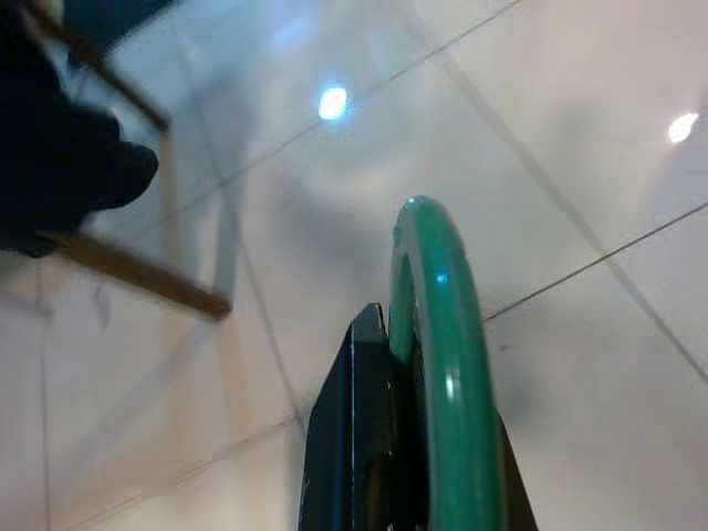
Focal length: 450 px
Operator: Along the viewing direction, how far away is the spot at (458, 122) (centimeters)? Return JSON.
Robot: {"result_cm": 90.7}
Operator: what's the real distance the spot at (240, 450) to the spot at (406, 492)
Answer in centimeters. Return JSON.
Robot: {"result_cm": 85.1}
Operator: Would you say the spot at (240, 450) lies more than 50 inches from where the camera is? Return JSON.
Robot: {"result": false}
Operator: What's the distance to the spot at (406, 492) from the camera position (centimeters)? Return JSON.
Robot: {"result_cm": 6.3}
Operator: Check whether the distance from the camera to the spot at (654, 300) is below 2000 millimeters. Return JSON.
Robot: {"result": true}
